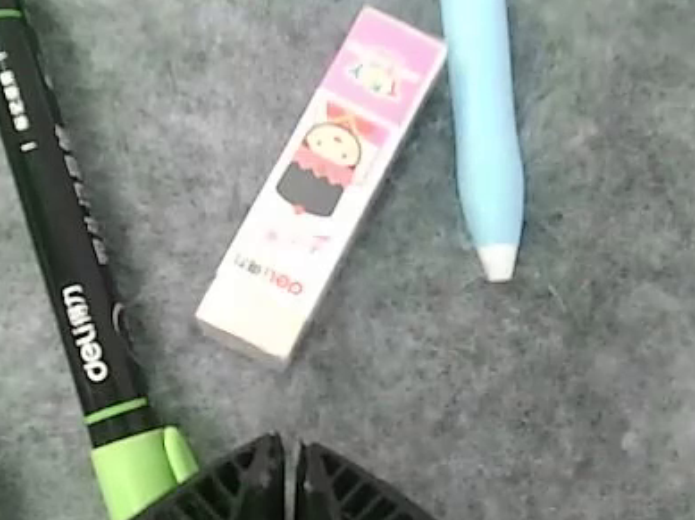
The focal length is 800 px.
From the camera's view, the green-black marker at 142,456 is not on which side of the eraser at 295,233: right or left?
Right
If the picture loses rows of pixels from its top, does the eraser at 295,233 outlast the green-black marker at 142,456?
No
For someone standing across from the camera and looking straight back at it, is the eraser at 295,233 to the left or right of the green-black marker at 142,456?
Left
